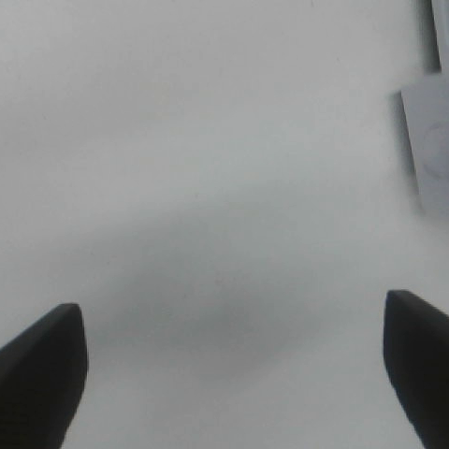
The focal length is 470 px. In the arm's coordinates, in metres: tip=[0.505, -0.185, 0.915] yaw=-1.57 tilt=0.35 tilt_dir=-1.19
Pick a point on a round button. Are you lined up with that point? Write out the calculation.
Round button: pixel (446, 158)
Spot straight below the gripper: (131, 198)
Gap right in the picture: about 0.182 m
Gap up in the picture: about 0.023 m
Picture right, in the arm's axes = (cos(yaw), sin(yaw)) = (cos(-1.57), sin(-1.57)) = (0.001, -1.000)
Picture up, in the arm's axes = (-sin(yaw), cos(yaw)) = (1.000, 0.001)
Move = gap right * picture right + gap up * picture up = 0.182 * (0.001, -1.000) + 0.023 * (1.000, 0.001) = (0.023, -0.182) m
Goal = tip + move = (0.505, -0.185) + (0.023, -0.182) = (0.528, -0.367) m
Length of the move = sqrt(0.023^2 + (-0.182)^2) = 0.183 m
Lined up (within 0.02 m)? 0.183 >= 0.02, so no
